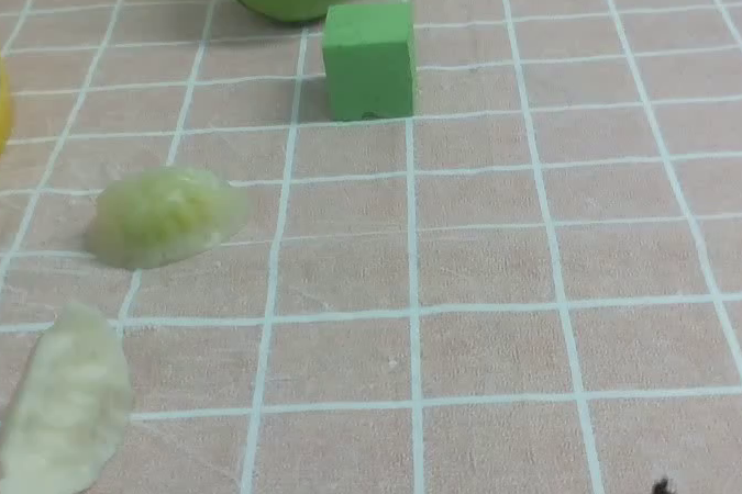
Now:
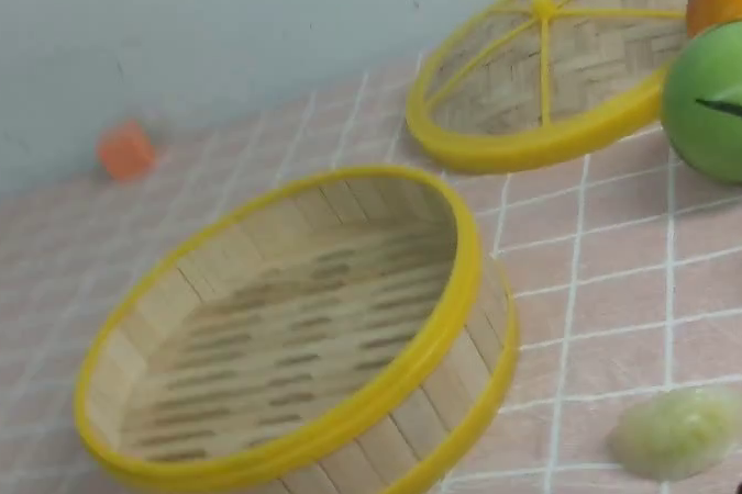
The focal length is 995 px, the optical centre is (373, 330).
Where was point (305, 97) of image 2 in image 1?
out of view
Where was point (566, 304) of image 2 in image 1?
[71, 107]
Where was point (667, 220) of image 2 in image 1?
[198, 46]
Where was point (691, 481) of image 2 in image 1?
[166, 268]
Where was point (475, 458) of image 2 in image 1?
out of view
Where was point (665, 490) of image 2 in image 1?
[137, 276]
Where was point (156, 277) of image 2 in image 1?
out of view
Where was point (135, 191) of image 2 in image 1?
out of view
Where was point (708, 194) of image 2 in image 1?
[244, 30]
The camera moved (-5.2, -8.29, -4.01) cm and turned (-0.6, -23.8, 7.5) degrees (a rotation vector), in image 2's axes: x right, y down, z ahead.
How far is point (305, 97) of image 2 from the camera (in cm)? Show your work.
Same point in image 1: out of view, so can't triangulate
Estimated depth ≈ 80.7 cm
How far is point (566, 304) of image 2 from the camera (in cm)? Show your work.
Same point in image 1: (71, 107)
Lens distortion: small
Without the rotation = (71, 107) rotated by (0.6, 23.8, -7.5) degrees = (466, 119)
Disparity in y = 119 - 304 = -185 px
Pixels from centre = 119 - 330 = -211 px
Depth = (focal length · move down - pixels from centre · move ahead) / disparity = (995 · (-8.29) - (-211) · (-4.01)) / (-185) = (-8248.55 - 846.11) / (-185) = -9094.66 / (-185) = 49.2 cm
